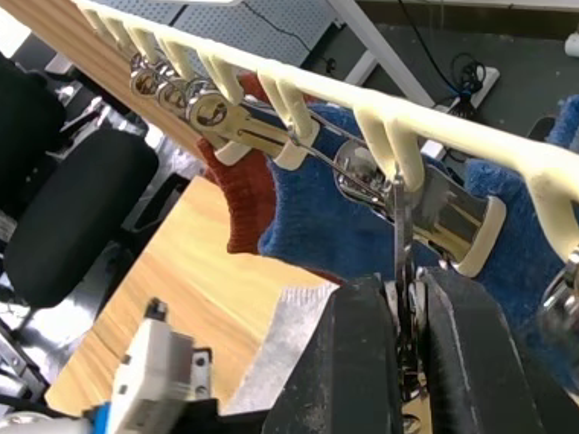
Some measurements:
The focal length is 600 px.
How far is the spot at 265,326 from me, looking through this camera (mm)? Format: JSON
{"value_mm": 530}
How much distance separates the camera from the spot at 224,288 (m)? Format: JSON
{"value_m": 0.600}
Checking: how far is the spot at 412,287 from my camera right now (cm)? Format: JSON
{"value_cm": 9.7}
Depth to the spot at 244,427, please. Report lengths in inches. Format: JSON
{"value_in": 11.9}
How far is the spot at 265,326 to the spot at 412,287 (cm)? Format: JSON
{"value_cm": 44.4}
